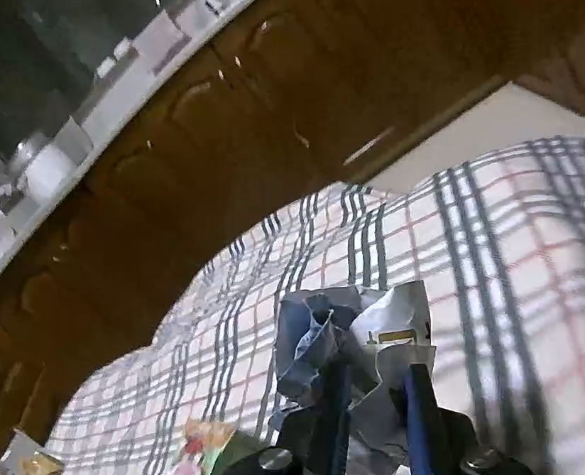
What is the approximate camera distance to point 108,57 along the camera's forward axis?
76.81 inches

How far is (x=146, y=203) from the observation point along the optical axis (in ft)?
5.179

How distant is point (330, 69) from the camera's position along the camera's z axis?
135.4cm

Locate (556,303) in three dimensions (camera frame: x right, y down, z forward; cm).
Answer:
(12.1, 3.0, 17.4)

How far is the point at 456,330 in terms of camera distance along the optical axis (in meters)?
0.215

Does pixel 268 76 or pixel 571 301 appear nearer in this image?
pixel 571 301

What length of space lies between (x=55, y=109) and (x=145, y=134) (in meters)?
1.067

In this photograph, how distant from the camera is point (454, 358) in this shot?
20.3cm

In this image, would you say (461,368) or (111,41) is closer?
(461,368)

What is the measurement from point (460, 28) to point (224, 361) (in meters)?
1.344

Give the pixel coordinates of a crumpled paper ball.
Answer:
(356, 335)

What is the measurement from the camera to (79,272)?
4.248 ft

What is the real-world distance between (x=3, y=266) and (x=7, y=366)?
29.1cm

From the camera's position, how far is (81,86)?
2.020 metres

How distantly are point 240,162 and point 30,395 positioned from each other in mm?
1005

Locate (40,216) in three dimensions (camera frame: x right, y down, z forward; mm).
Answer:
(-830, -77, 1256)

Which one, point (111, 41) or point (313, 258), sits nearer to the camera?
point (313, 258)

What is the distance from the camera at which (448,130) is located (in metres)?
1.414
